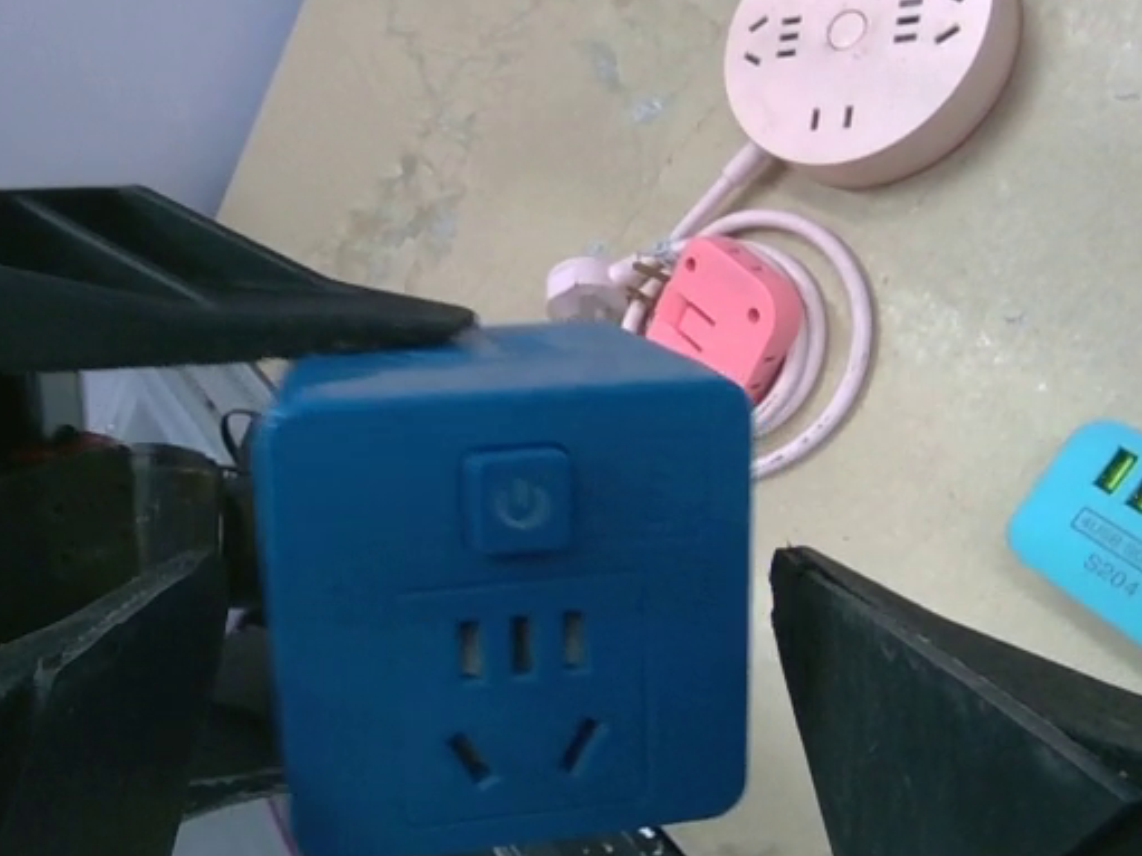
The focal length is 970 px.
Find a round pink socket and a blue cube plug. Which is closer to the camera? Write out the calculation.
Round pink socket: at (870, 36), depth ≈ 34.0 cm
Blue cube plug: at (508, 597), depth ≈ 11.3 cm
Depths: 11.3 < 34.0
Closer: blue cube plug
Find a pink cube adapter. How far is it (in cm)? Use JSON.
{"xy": [725, 314], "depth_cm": 36.6}
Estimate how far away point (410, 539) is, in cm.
11.1
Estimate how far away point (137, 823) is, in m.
0.109
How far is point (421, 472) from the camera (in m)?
0.110
